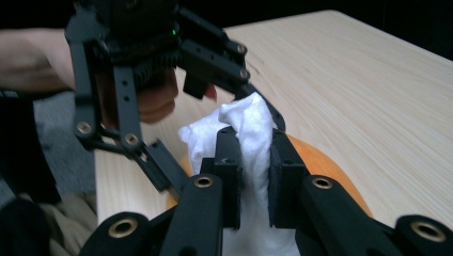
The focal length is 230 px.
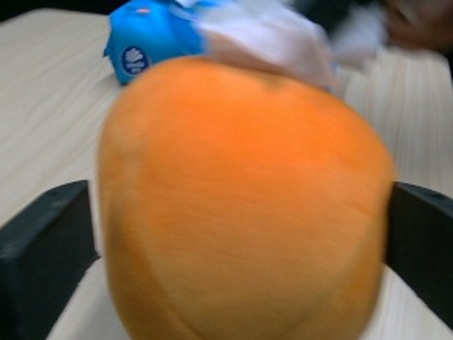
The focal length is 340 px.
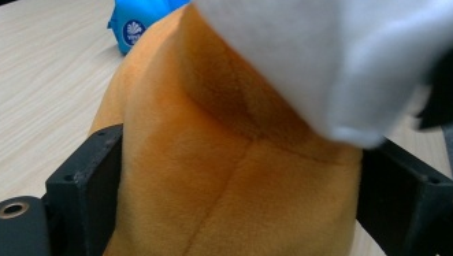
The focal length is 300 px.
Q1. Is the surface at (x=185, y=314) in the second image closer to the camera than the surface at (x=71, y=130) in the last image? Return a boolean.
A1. True

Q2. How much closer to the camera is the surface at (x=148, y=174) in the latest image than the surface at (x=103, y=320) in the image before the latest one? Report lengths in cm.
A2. 10.0

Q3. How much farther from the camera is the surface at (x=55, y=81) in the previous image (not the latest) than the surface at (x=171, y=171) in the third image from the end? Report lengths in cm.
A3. 23.3

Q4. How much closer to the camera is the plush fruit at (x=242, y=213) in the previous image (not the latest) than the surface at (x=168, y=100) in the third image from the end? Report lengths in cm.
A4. 10.5

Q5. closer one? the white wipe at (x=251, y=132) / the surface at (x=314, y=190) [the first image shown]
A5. surface at (x=314, y=190)

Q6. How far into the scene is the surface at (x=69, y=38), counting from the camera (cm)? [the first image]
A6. 12.8

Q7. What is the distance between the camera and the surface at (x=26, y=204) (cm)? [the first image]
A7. 30.1

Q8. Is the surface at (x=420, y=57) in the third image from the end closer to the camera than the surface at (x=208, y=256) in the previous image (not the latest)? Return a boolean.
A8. False

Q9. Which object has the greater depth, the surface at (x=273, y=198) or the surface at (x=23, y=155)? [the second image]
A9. surface at (x=23, y=155)

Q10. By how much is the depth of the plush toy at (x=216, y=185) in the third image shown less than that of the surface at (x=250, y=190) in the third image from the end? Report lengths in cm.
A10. 2.6

